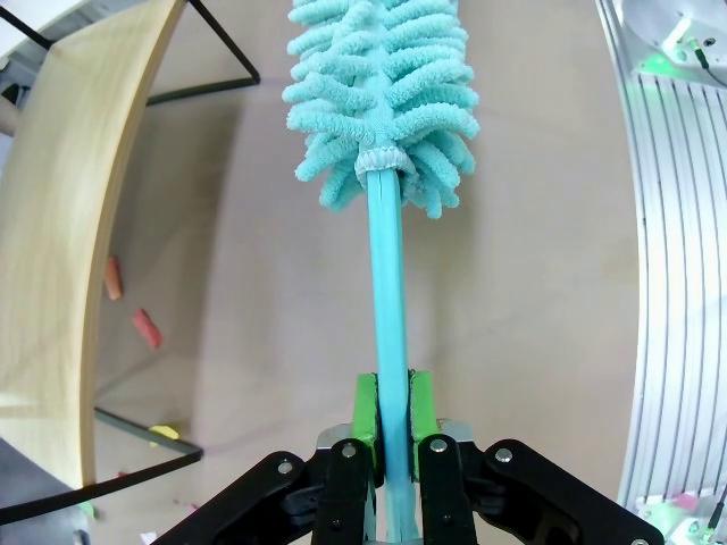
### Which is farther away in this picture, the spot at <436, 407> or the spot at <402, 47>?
The spot at <436, 407>.

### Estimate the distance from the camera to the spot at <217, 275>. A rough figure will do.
15 in.

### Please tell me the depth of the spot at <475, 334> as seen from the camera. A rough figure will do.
13 in.

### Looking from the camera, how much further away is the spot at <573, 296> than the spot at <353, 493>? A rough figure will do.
9 in.

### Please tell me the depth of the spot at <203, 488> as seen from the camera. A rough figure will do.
14 in.

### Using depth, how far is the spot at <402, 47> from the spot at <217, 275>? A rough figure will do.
13 in.

